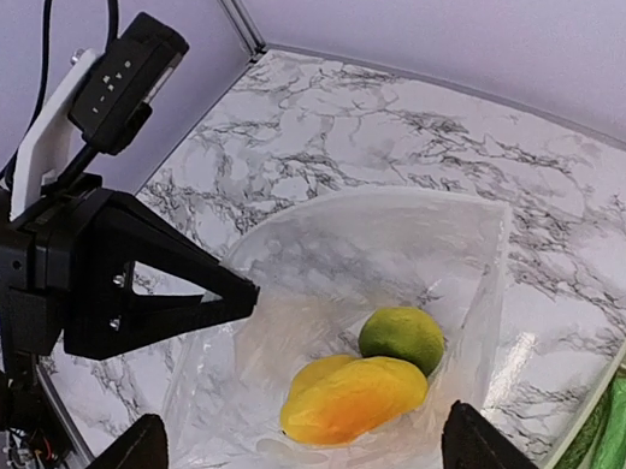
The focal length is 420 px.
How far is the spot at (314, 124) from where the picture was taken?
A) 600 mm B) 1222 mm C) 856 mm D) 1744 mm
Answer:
A
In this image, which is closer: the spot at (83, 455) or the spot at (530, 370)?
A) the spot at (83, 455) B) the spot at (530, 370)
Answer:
B
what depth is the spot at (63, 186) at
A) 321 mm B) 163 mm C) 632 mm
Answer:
B
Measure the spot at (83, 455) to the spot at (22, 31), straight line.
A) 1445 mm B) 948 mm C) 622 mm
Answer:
C
